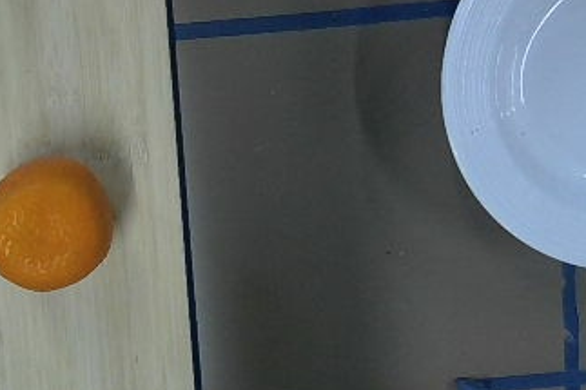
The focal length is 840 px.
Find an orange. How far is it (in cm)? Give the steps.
Position in the image: (44, 220)
Opposite edges: (18, 169), (75, 282)
Apparent span = sqrt((75 - 18)**2 + (282 - 169)**2) = 127 px
Actual span ~ 6.9 cm
Distance from the camera = focal length * actual span / apparent span = 840 * 6.9 / 127 = 45.6 cm
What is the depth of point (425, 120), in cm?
51.3
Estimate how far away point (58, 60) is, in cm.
49.6
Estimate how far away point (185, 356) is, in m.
0.517
